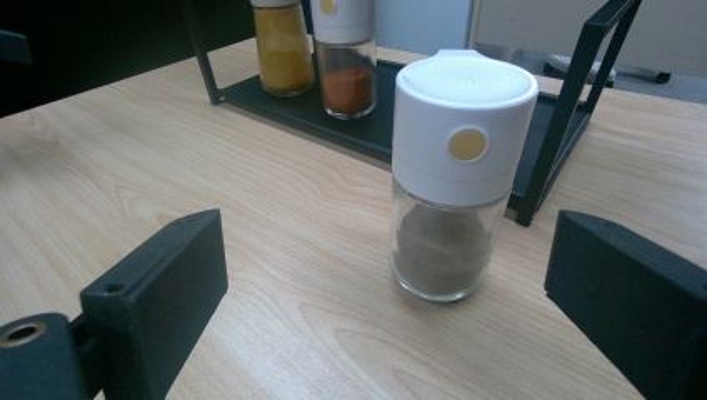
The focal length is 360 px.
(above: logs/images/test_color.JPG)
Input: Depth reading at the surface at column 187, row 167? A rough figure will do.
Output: 36 cm.
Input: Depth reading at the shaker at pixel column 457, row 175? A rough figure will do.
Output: 16 cm.
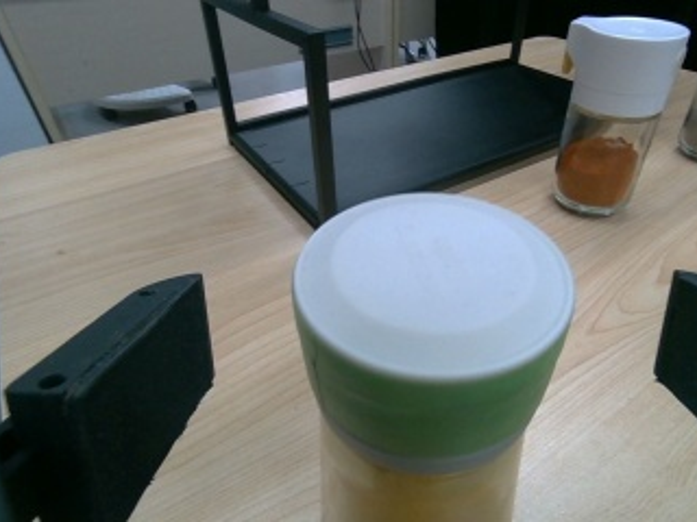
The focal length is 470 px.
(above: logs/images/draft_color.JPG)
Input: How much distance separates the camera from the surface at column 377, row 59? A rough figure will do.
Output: 192 cm.
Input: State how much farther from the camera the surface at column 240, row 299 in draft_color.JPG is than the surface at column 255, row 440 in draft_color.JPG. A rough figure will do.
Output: 8 cm.
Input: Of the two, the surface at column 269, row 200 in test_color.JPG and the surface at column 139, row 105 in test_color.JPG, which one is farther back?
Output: The surface at column 139, row 105 in test_color.JPG.
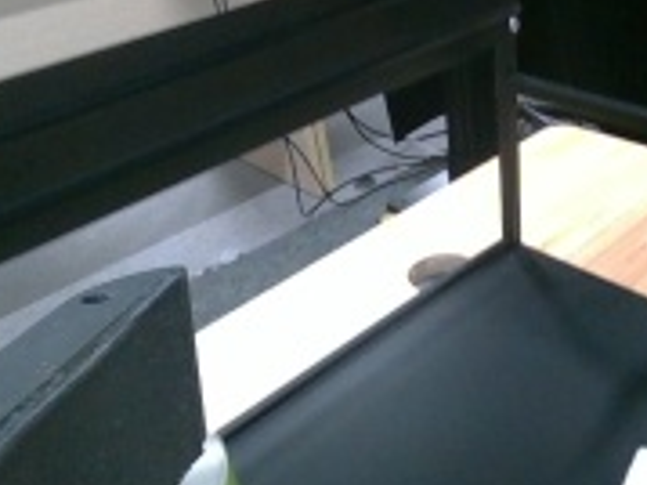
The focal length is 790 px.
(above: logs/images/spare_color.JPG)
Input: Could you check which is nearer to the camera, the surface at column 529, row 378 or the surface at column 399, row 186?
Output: The surface at column 529, row 378.
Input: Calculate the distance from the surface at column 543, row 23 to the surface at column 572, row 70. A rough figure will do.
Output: 8 cm.
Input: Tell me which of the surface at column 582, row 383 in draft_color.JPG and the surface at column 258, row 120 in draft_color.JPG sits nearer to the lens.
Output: The surface at column 582, row 383 in draft_color.JPG.
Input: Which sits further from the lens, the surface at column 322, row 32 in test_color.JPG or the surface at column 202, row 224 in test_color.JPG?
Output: The surface at column 322, row 32 in test_color.JPG.
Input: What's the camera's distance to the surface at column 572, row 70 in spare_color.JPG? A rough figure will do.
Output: 105 cm.
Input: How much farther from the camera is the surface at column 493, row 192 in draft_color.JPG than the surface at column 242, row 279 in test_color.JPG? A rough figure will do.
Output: 15 cm.
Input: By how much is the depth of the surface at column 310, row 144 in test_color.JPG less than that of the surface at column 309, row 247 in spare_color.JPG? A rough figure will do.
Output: 146 cm.
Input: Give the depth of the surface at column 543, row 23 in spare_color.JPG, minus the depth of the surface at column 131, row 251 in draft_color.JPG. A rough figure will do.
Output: 72 cm.
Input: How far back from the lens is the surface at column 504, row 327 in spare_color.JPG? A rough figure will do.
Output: 46 cm.
